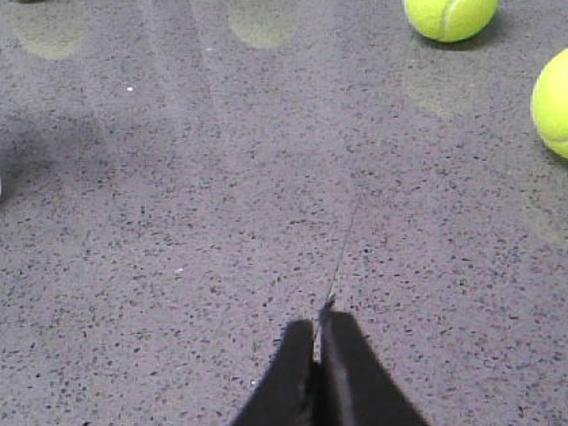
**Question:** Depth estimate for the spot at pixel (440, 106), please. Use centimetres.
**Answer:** Approx. 41.2 centimetres.

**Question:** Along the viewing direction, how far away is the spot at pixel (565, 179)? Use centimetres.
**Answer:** Approx. 34.4 centimetres.

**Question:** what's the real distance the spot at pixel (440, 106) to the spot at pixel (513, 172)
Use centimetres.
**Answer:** Approx. 7.8 centimetres.

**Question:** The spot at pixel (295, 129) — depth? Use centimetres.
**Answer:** Approx. 41.4 centimetres.

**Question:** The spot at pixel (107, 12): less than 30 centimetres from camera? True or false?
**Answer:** False.

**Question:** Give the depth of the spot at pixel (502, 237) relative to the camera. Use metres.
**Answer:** Approx. 0.319 metres.

